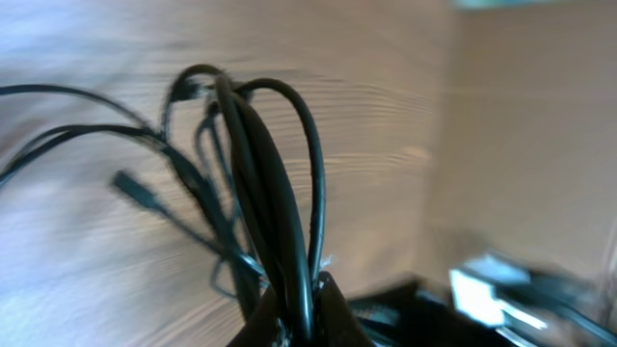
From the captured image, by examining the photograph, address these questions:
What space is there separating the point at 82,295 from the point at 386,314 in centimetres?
25.1

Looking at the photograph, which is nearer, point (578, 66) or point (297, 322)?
point (297, 322)

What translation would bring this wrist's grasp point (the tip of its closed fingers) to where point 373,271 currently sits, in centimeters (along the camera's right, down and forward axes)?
(15.1, 19.4, 63.8)

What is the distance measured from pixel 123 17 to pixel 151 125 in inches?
3.42

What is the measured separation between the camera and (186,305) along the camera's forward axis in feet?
1.134

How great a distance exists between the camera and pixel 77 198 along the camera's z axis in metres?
0.245

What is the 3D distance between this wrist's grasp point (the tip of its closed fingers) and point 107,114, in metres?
0.237

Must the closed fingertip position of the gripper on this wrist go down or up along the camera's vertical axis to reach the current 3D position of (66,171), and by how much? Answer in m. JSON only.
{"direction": "up", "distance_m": 0.036}

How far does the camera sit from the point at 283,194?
0.078m

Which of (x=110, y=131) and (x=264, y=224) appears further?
(x=110, y=131)

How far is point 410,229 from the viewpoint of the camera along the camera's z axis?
2.882 feet

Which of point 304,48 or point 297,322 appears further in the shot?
point 304,48

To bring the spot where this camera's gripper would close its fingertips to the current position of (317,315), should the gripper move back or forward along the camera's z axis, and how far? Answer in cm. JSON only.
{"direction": "back", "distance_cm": 2.8}

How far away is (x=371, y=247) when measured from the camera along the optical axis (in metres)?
0.696

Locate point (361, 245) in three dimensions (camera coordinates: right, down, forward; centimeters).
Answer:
(10.6, 14.8, 65.0)

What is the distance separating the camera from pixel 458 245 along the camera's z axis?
89.0cm

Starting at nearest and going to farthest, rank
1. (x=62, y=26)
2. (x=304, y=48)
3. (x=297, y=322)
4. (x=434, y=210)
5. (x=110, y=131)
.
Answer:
1. (x=297, y=322)
2. (x=62, y=26)
3. (x=110, y=131)
4. (x=304, y=48)
5. (x=434, y=210)

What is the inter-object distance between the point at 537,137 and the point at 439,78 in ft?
0.897

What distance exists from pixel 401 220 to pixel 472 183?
232 mm

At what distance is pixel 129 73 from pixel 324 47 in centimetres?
26.5

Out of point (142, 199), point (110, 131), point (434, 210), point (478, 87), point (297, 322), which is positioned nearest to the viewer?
point (297, 322)

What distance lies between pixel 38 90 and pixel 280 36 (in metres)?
0.243

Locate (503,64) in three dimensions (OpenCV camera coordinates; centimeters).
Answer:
(48.6, -27.5, 77.7)

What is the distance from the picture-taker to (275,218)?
0.078 metres

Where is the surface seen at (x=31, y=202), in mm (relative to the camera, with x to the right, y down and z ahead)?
(-201, 21, 223)

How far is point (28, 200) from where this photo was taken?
8.73 inches

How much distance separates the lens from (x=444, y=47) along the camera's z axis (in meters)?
0.794
